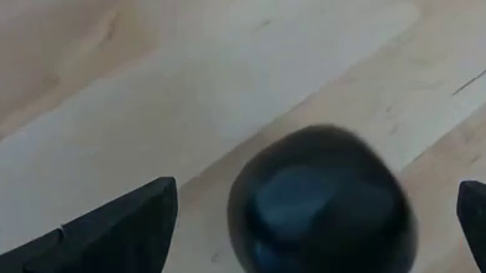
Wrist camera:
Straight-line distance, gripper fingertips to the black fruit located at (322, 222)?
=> 0.9 centimetres.
